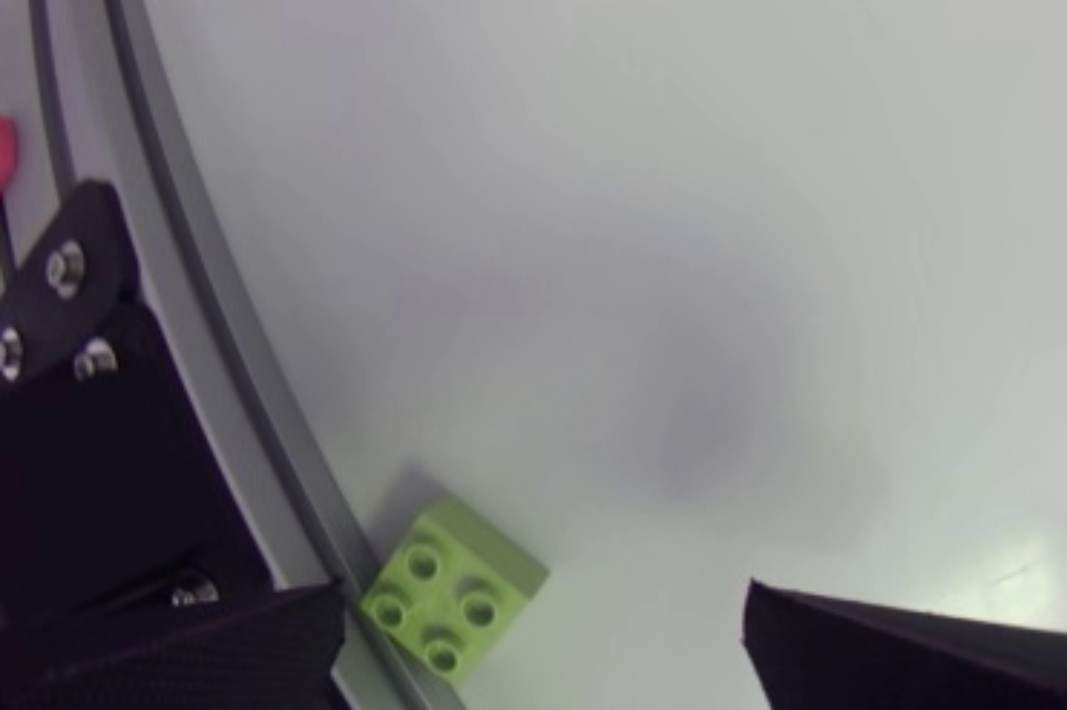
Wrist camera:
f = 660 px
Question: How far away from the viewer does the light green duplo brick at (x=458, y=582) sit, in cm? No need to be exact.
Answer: about 14 cm

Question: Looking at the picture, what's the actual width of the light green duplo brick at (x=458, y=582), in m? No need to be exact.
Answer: about 0.03 m

